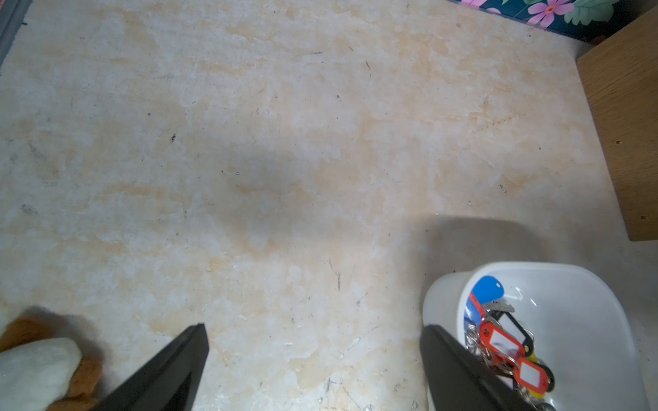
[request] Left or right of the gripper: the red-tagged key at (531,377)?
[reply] right
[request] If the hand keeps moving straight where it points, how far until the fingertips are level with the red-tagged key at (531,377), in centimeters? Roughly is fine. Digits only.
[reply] 6
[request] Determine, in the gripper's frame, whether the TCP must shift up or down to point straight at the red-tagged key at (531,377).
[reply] down
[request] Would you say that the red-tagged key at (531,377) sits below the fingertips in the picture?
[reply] yes
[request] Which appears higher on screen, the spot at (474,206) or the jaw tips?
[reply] the spot at (474,206)
